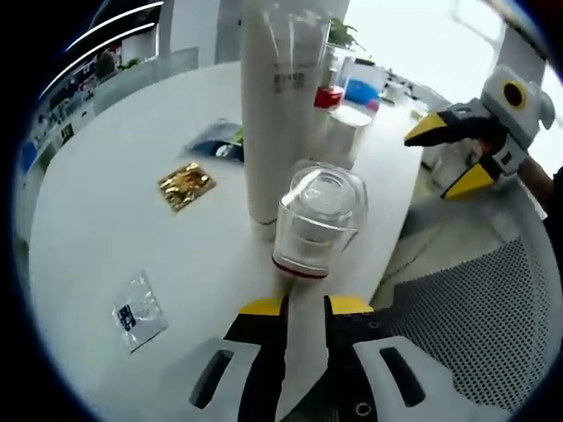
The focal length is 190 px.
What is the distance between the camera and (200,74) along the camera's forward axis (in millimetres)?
568

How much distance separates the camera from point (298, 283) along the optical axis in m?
0.159

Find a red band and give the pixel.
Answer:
(300, 271)

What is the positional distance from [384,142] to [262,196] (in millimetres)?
345

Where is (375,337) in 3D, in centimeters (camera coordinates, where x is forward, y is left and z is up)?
(6.1, -3.1, -5.0)

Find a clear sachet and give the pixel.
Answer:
(132, 312)

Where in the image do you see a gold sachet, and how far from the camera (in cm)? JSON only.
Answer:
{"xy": [185, 184], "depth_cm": 20.0}

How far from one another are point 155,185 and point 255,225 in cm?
16.4

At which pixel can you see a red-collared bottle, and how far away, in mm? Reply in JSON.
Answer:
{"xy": [330, 87], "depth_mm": 107}

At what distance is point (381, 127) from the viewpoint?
1.352 ft

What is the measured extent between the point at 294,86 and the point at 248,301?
0.156 m

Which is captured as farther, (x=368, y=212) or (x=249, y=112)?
(x=368, y=212)

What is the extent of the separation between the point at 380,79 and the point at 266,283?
0.634 meters

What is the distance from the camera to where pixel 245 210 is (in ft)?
0.638

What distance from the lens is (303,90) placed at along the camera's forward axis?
8.2 centimetres

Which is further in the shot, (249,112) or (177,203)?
(177,203)

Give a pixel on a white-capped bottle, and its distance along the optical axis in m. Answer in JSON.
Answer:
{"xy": [347, 132], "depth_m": 0.104}

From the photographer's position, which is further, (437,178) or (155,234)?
(437,178)

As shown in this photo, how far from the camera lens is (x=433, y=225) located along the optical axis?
20.7 cm

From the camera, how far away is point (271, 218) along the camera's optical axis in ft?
0.477

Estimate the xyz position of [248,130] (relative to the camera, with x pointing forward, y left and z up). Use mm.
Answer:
(84, 26, 43)

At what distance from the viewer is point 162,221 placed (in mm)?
166

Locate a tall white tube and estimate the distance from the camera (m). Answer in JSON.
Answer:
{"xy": [272, 105], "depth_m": 0.074}
